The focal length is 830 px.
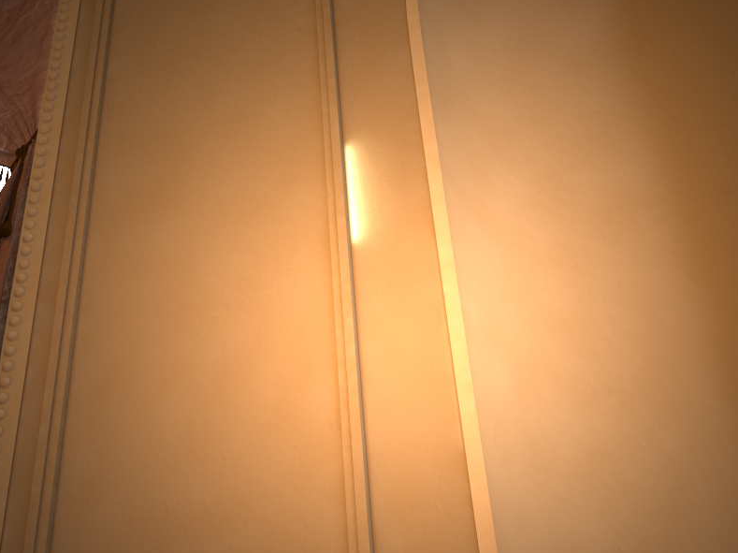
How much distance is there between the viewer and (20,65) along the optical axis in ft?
7.88

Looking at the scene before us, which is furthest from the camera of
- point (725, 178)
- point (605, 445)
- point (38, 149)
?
point (38, 149)

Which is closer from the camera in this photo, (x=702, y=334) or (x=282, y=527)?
(x=282, y=527)

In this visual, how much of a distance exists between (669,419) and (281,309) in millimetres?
821

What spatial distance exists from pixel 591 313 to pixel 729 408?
13.2 inches

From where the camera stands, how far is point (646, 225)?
1.89 meters

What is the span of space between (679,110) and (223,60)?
1.15 m

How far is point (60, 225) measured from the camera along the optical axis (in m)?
2.05

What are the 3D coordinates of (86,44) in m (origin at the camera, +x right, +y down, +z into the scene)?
(-0.79, -0.65, 2.39)

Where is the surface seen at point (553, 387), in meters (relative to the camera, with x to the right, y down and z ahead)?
(0.37, 0.22, 1.63)

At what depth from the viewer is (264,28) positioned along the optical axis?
7.24 ft

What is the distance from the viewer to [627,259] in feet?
6.09

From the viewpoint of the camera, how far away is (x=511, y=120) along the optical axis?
2.05 meters

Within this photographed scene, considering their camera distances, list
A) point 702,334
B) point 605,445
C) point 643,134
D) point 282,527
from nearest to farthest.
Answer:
point 282,527 → point 605,445 → point 702,334 → point 643,134

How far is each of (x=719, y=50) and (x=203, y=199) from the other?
4.20 feet

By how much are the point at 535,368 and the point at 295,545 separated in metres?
0.58

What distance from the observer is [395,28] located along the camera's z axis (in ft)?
6.56

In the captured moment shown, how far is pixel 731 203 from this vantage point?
1833 millimetres

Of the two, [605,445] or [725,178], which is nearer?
[605,445]

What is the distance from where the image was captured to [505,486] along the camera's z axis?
4.59ft

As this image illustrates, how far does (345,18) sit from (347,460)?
1.15m

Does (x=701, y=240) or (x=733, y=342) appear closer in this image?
(x=733, y=342)

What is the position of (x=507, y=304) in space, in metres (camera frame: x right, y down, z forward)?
(0.28, 0.06, 1.69)
